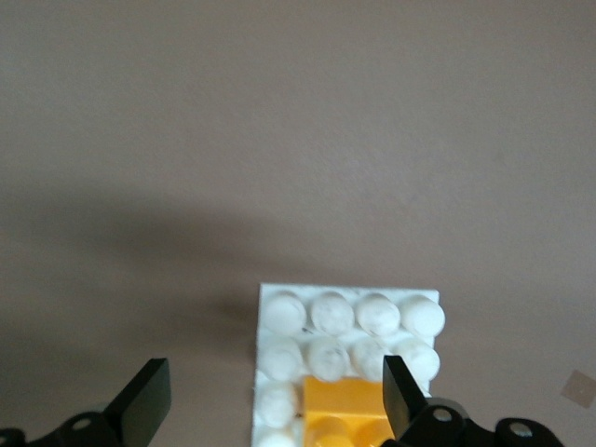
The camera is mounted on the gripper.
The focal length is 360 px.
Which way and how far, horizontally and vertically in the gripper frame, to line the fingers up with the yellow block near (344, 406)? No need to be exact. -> right: 1 inch, then down: 2 inches
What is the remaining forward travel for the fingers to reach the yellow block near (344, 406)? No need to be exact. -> 2 inches
